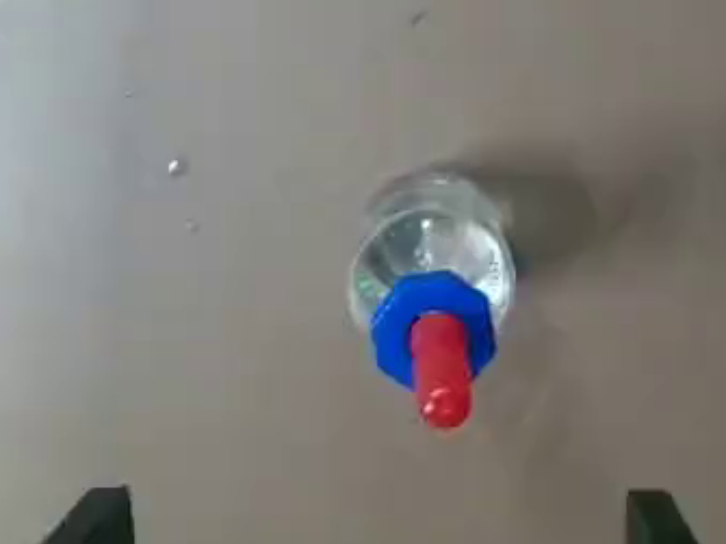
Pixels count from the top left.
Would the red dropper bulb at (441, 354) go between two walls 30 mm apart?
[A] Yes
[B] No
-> [A] Yes
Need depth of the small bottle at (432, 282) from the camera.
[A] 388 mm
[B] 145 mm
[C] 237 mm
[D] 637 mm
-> [C] 237 mm
